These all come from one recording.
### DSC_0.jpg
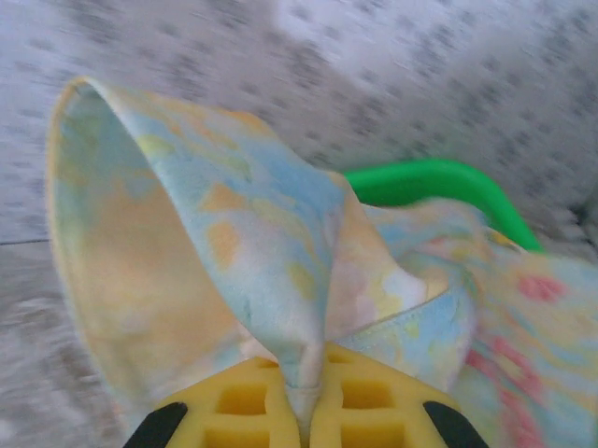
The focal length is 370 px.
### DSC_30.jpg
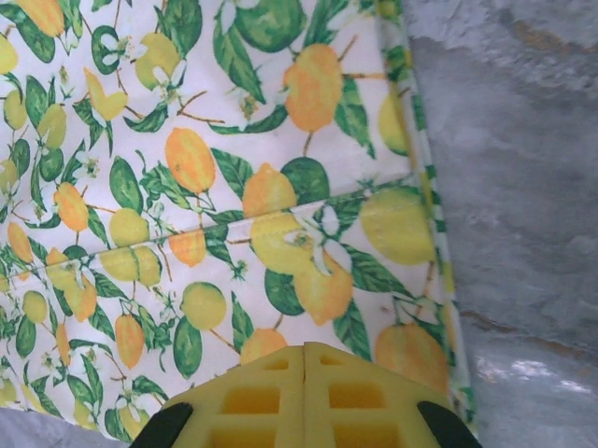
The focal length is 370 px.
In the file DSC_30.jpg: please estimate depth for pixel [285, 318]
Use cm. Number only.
13.1

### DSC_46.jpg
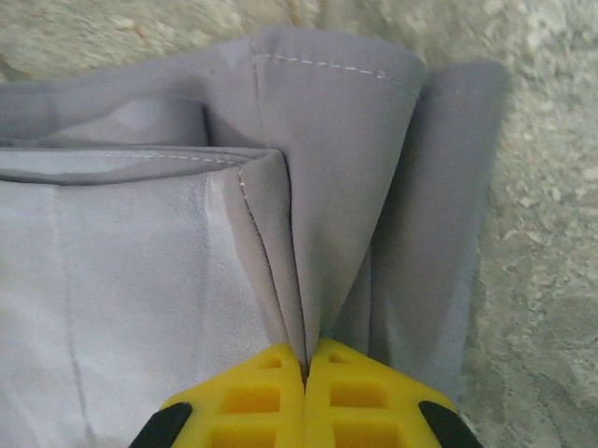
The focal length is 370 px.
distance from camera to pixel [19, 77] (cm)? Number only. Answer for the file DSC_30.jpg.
18.1

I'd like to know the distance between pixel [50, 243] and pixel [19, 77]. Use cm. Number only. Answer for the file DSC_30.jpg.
8.5

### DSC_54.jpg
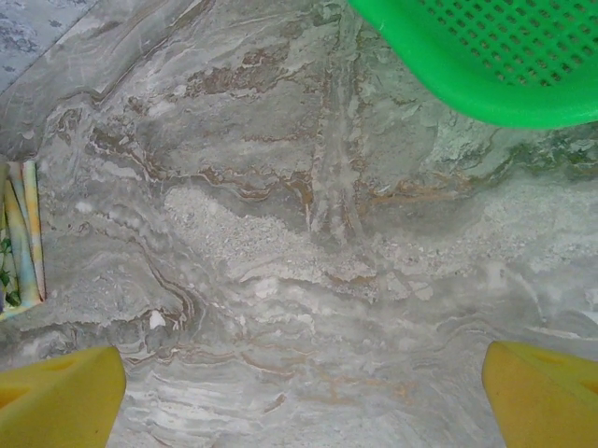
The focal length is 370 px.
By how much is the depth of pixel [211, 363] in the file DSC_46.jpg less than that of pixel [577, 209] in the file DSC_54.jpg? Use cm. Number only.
8.9

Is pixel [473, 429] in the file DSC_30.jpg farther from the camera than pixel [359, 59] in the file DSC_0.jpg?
no

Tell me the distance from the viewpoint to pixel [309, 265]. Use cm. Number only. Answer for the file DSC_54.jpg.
28.8

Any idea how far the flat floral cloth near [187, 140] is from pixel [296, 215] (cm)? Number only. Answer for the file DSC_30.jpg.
5.3

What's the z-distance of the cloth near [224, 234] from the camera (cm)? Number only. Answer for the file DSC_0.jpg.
7.2

